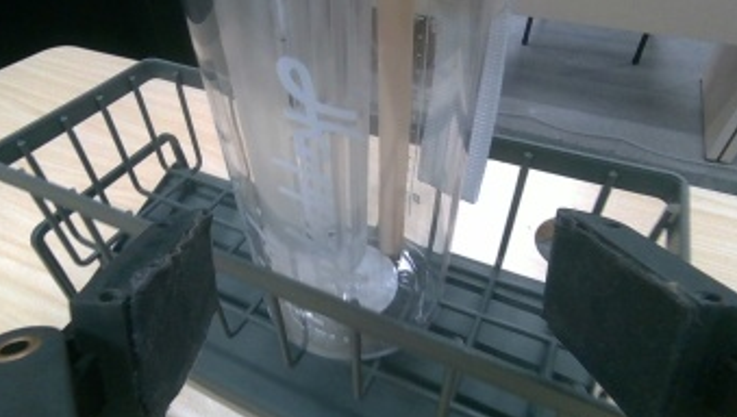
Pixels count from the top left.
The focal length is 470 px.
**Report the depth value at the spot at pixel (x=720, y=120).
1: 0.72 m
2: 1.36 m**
2: 1.36 m

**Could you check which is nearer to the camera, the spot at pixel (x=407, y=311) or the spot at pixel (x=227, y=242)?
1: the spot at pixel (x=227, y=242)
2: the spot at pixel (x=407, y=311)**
2: the spot at pixel (x=407, y=311)

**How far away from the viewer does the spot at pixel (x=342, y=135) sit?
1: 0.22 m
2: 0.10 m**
2: 0.10 m

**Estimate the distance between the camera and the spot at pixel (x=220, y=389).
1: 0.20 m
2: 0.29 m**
1: 0.20 m

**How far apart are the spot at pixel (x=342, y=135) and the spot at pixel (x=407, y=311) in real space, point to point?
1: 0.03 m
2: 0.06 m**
2: 0.06 m

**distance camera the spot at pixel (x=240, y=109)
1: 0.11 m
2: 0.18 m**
1: 0.11 m

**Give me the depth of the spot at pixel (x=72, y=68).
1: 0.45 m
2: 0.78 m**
1: 0.45 m

